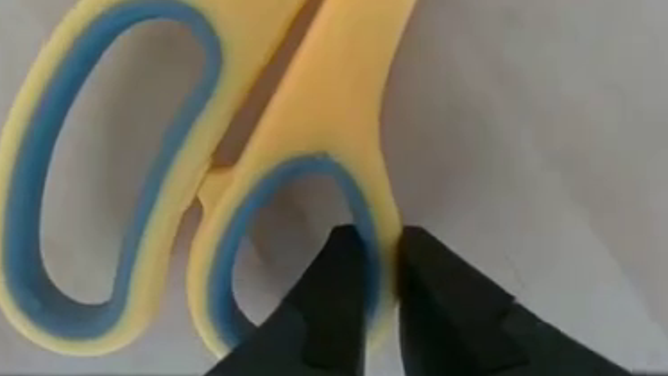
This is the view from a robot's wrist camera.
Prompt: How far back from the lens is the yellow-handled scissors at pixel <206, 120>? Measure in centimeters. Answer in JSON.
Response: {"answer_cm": 9.6}

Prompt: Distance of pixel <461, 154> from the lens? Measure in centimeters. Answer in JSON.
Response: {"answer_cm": 11.0}

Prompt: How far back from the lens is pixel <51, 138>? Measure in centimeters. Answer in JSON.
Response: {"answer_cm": 10.2}

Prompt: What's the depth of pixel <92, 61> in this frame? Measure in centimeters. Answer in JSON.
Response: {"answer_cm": 9.8}

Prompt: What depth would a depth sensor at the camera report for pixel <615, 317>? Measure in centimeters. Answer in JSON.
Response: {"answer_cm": 11.6}

